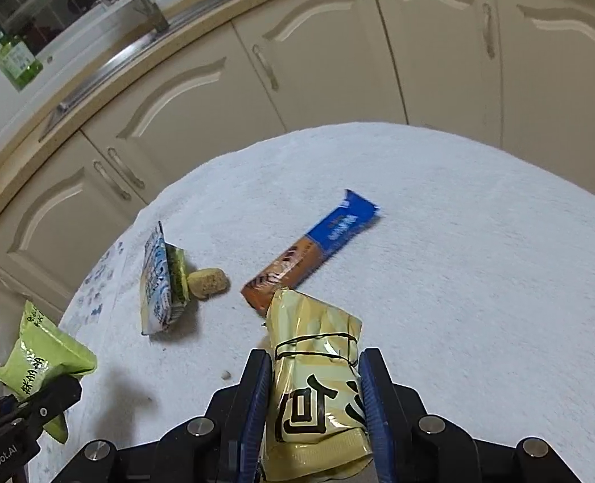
### Which of the spot at (411, 138) and the spot at (387, 96) is at the front, depth-wise?
the spot at (411, 138)

### Is the camera more than 40 in away from the spot at (93, 271)? (Y/N)
N

### How far is the spot at (271, 281) from where the picture was taken?
9.1 in

### How far back is the spot at (127, 190) relative to the spot at (176, 400), as seen by the camera?
23.2 in

